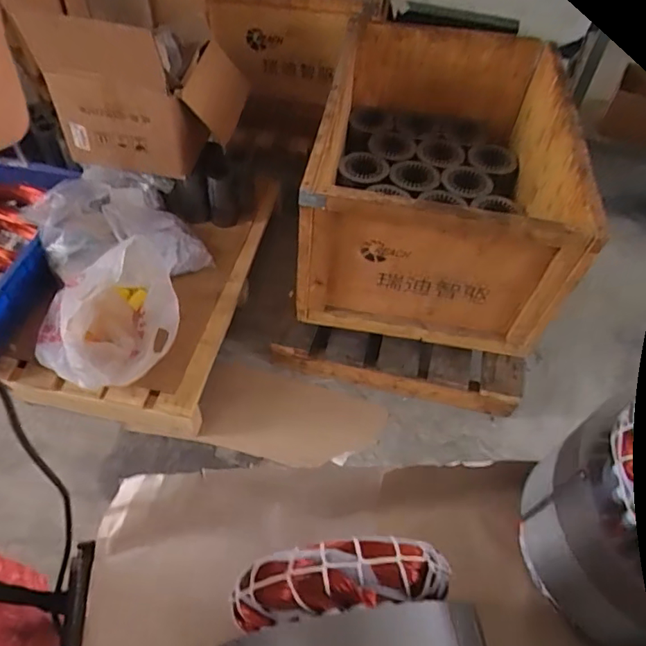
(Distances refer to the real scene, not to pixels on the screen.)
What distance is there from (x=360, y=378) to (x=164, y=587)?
110.3 centimetres

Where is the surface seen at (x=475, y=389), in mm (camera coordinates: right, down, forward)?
(419, 184, 1412)

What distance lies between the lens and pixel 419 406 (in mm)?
1475

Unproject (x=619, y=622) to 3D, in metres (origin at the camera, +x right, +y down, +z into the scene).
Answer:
(0.190, 0.191, 0.328)

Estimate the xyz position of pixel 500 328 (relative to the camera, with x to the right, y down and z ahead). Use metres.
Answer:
(0.437, 0.015, 1.266)

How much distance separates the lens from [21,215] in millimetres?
1569

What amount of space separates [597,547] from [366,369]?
3.679 ft

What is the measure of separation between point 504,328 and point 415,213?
41.5 cm

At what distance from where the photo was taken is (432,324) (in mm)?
1313

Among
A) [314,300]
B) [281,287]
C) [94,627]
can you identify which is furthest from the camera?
[281,287]

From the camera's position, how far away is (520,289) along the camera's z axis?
117.1cm

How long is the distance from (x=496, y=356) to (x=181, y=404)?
86.3 centimetres

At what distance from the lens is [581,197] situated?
1120 millimetres

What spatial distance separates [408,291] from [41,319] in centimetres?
98.6

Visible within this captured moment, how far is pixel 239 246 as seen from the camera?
5.484ft

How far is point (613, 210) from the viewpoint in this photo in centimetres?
237.7

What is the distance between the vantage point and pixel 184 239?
1.585 m

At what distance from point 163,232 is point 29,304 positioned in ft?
1.404

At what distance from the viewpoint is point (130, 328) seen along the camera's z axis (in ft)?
4.306

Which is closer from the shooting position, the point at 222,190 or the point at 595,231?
the point at 595,231

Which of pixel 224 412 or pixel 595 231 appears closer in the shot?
pixel 595 231

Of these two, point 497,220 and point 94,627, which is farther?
point 497,220

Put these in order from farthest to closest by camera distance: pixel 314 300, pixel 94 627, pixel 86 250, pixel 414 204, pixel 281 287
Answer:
pixel 281 287 → pixel 86 250 → pixel 314 300 → pixel 414 204 → pixel 94 627
